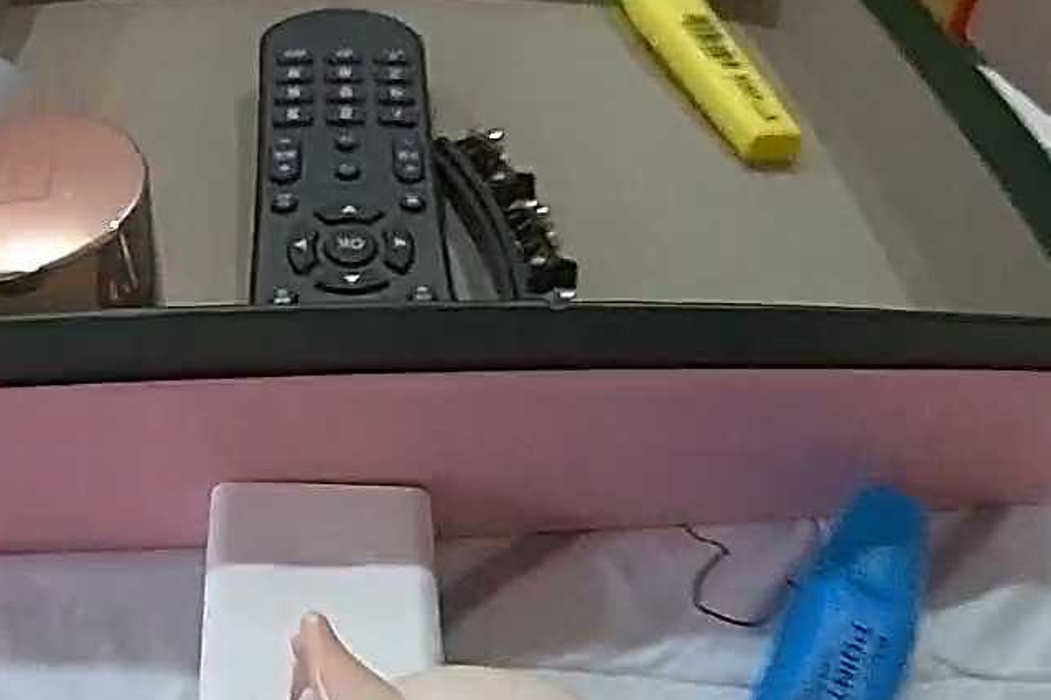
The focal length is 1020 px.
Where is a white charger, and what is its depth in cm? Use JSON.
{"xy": [323, 577], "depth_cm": 16.6}
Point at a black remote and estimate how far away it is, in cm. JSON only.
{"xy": [348, 157], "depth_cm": 23.1}
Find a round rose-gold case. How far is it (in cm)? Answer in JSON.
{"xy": [27, 214], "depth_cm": 15.8}
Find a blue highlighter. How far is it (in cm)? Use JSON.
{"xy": [842, 676], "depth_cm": 17.4}
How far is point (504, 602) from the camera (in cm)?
18.9
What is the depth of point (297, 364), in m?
0.154
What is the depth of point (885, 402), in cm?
18.2
